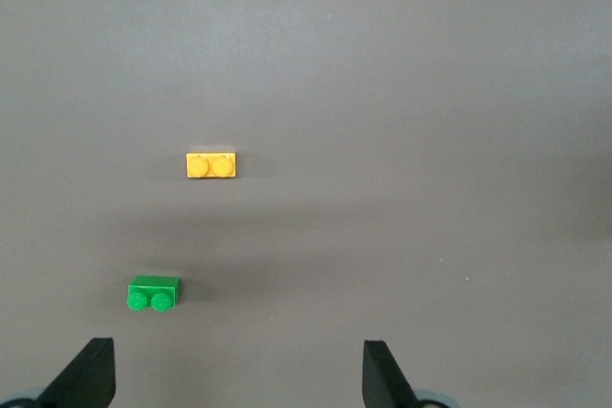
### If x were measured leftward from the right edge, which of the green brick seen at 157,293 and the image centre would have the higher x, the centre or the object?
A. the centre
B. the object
B

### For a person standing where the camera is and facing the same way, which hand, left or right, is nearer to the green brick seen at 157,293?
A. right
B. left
B

